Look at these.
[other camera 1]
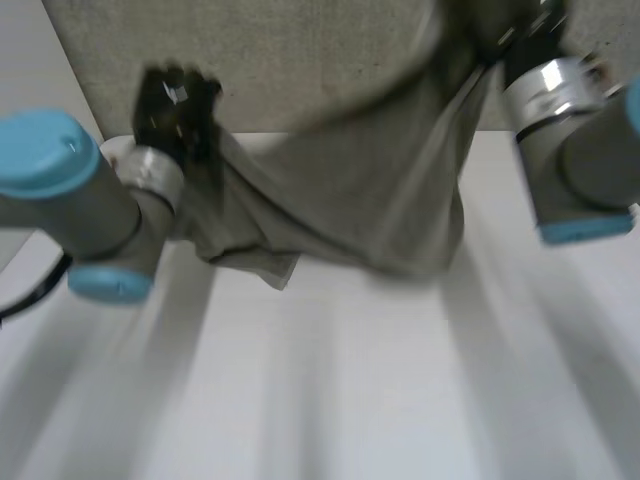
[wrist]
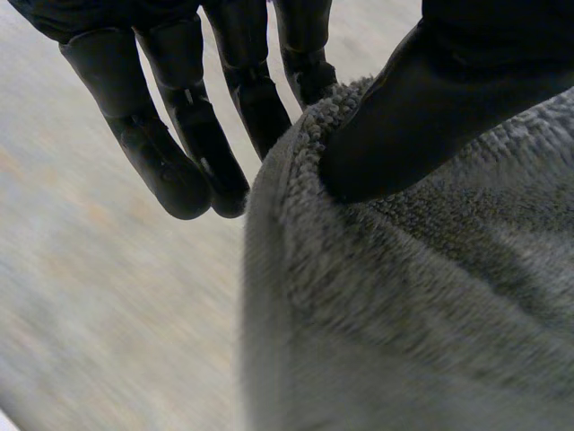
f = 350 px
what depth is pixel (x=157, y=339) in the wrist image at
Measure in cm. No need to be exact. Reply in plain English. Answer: I'd say 53 cm.
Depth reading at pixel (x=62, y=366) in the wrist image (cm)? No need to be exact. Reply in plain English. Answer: Estimated at 51 cm.
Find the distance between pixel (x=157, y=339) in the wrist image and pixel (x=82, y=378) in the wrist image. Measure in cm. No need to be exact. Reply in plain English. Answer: Around 12 cm, point to point.
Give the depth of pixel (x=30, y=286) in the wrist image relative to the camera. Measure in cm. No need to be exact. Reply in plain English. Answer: It's roughly 51 cm from the lens.
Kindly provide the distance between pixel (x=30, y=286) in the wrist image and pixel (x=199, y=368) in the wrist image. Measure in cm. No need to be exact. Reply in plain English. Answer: roughly 28 cm
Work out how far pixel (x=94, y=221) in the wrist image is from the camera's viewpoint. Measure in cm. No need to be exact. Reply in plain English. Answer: Close to 53 cm.
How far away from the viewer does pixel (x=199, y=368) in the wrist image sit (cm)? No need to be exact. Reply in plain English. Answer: It's roughly 54 cm from the lens.
